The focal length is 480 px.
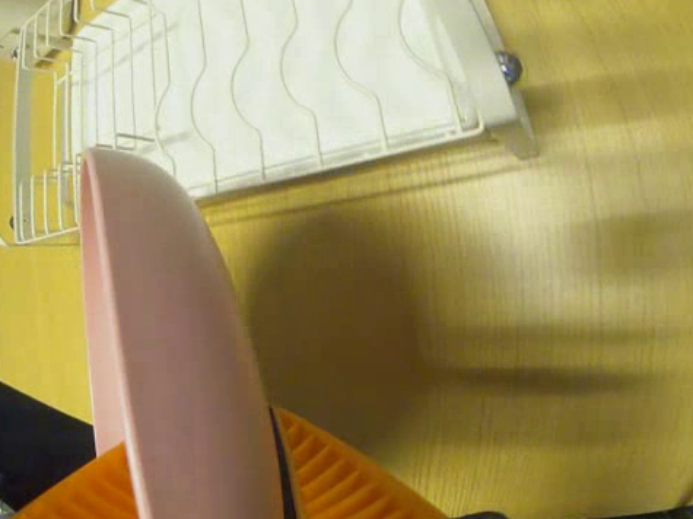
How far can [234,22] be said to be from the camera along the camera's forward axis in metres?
0.31

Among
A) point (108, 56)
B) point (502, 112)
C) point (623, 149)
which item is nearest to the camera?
point (502, 112)

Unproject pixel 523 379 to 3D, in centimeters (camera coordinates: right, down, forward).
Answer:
(9.2, 6.9, 22.5)

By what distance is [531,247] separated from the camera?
227mm

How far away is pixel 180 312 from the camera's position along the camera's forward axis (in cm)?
8.3

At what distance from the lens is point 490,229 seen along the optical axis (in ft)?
0.78

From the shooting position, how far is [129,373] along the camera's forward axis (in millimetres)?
71

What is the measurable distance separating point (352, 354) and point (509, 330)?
3.67 inches

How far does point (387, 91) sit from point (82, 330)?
0.40 m

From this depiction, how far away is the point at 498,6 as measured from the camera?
0.23 meters

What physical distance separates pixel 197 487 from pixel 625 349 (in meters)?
0.21

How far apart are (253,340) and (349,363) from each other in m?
0.07

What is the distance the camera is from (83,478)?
3.50 inches

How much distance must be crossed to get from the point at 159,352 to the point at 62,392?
50.7 centimetres

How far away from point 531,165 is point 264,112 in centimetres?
17.6

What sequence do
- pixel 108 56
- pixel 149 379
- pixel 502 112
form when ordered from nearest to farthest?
pixel 149 379 → pixel 502 112 → pixel 108 56

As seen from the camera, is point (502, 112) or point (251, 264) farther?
point (251, 264)

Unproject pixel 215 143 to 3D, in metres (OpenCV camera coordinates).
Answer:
(-0.091, -0.095, 0.321)

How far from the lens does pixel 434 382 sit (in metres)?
0.25

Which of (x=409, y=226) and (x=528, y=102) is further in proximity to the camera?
(x=409, y=226)

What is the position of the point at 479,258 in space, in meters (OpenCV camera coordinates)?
(0.069, 0.000, 0.241)

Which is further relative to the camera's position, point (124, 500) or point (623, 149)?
point (623, 149)

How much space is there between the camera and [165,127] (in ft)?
1.14
